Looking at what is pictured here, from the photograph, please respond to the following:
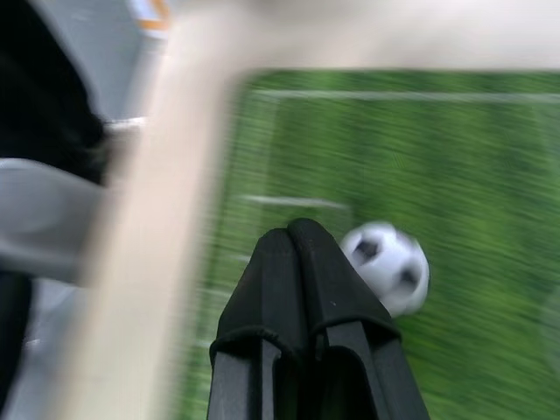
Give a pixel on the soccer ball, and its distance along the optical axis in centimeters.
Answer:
[388, 265], 9.8 centimeters

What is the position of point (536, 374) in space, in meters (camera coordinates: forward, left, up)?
(0.099, -0.076, -0.048)

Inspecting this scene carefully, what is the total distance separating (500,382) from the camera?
96 mm

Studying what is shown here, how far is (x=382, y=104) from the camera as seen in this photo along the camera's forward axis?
0.135 meters

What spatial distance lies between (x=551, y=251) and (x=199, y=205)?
12.0 cm

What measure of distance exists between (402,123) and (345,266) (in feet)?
0.275

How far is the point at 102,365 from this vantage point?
11.0 centimetres

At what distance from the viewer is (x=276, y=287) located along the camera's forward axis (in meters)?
0.064

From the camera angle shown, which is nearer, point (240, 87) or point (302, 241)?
point (302, 241)

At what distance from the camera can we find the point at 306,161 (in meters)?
0.137

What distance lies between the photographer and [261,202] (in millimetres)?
132

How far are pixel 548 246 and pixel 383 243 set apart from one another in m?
0.059

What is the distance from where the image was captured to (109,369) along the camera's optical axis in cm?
10.9

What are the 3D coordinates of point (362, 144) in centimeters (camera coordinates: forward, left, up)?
(13.2, -3.4, 2.5)

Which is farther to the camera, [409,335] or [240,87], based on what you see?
[240,87]

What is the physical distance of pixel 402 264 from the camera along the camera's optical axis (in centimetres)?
9.9

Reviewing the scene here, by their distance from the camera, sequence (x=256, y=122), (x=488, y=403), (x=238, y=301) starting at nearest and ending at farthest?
(x=238, y=301) < (x=488, y=403) < (x=256, y=122)
